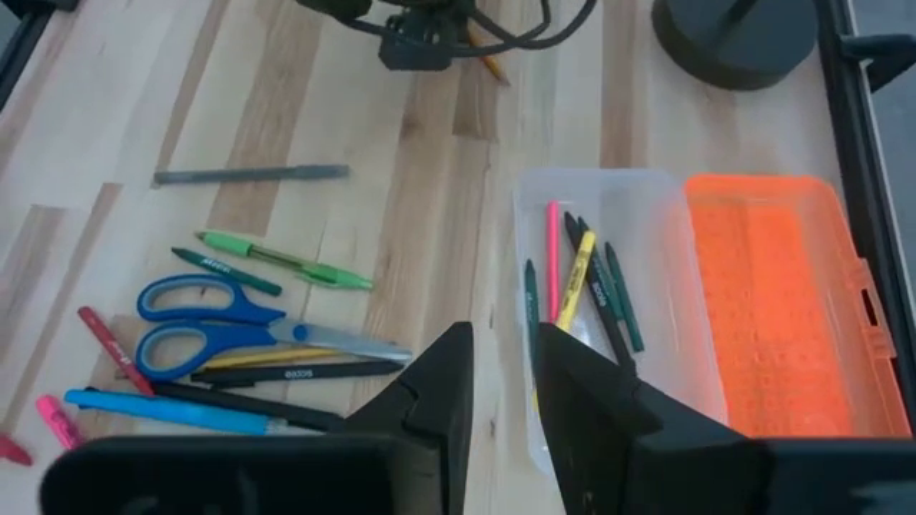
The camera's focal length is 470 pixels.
<question>If your eyes travel up the frame, which of the pink pen at (x=65, y=429) or the scissors at (x=259, y=326) is the final one they meet?</question>
<answer>the scissors</answer>
<question>Suppose the scissors at (x=259, y=326) stays put and the gripper edges left from the camera's view. Does the gap between them shrink?</question>
<answer>yes</answer>
<question>In a copy of this image mirrored left-to-right, is the black pen at (x=598, y=286) to the right or left of the scissors at (x=259, y=326)?</question>
<answer>left</answer>
<question>From the camera's view, which side of the pink pen at (x=65, y=429), left or right, is nearer to the gripper?</question>
<answer>right</answer>
